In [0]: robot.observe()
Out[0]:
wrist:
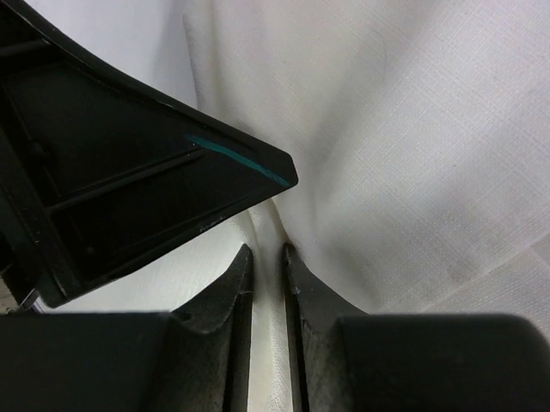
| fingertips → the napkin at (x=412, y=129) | 7.7 cm |
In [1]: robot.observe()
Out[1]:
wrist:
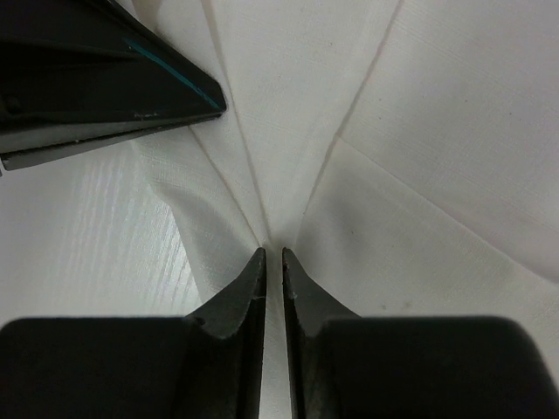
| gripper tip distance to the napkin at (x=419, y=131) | 8.0 cm |
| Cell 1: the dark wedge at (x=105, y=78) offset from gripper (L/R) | 5.3 cm left |
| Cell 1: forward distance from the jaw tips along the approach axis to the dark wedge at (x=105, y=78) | 2.1 cm |
